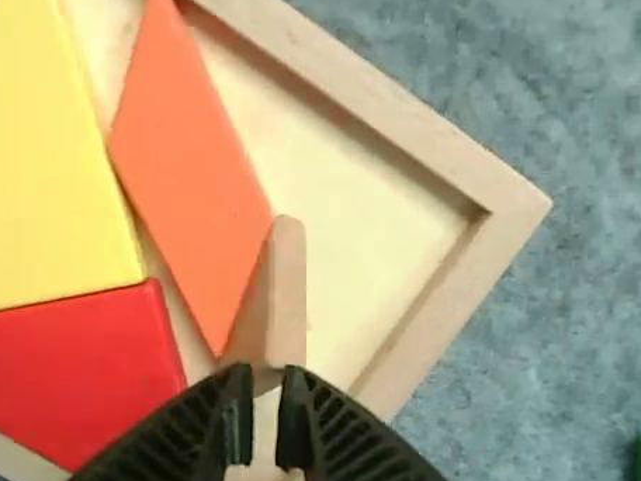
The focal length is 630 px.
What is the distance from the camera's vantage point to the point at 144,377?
13.7cm

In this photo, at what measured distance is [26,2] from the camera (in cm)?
11.9

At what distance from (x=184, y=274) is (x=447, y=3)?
78mm

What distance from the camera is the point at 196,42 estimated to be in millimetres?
128

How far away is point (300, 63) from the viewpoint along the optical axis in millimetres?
125

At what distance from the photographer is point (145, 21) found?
0.401 feet

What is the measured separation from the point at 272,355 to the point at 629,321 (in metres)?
0.086

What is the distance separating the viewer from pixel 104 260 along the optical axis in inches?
5.12

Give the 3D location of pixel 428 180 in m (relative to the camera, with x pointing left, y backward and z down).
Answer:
(-0.023, -0.138, -0.013)

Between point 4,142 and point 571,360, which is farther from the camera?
point 571,360

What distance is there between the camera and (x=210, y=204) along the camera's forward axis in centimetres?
13.1

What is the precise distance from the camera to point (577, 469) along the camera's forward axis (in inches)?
6.13

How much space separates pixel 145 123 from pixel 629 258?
0.359 feet

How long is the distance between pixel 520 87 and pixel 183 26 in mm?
70

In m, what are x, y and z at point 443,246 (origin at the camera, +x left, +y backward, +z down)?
(-0.027, -0.141, 0.001)

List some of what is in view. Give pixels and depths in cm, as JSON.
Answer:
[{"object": "orange parallelogram", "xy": [187, 165], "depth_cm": 12.8}]

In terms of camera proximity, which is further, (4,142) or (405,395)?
(405,395)
